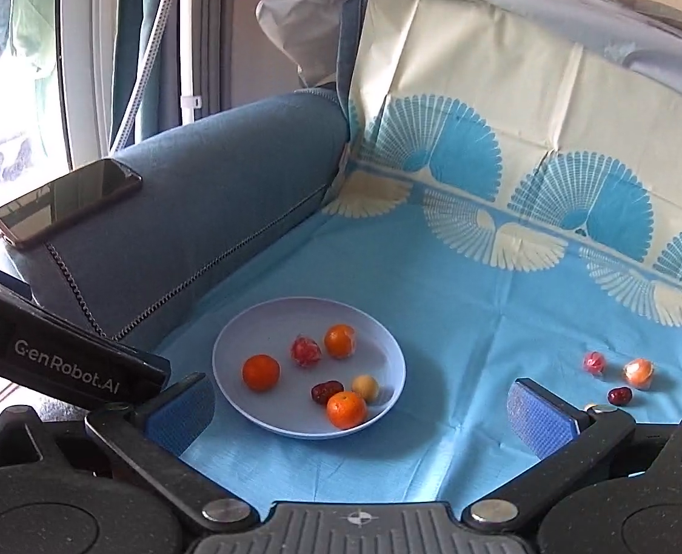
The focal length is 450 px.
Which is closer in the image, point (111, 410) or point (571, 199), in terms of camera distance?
point (111, 410)

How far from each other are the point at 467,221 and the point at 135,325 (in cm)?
57.4

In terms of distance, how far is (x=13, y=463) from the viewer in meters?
0.068

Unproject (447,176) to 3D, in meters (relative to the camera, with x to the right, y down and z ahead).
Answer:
(0.193, -0.183, 0.796)

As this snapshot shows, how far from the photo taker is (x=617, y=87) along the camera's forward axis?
62.3 centimetres

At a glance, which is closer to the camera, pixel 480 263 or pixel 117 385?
pixel 117 385

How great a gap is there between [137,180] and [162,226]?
59 mm

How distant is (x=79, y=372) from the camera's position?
0.369 ft

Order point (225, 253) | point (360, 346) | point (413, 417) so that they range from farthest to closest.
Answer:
point (225, 253) > point (360, 346) > point (413, 417)

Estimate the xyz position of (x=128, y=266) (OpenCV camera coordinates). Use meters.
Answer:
(-0.217, -0.010, 0.428)

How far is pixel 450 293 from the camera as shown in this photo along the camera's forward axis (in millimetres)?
623

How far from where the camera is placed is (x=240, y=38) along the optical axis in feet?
3.572

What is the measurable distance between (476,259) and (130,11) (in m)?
0.943

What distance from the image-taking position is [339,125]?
31.71 inches

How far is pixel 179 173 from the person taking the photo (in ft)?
1.674

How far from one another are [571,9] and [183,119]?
838 mm

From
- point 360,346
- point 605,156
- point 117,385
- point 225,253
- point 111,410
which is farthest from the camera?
point 605,156

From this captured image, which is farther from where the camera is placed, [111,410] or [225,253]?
[225,253]

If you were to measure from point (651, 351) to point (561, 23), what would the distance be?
0.545 m

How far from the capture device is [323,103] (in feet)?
2.661

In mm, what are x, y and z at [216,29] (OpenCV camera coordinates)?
(-333, -645, 1031)

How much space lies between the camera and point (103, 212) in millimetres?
414

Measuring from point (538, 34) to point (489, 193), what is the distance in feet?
1.008
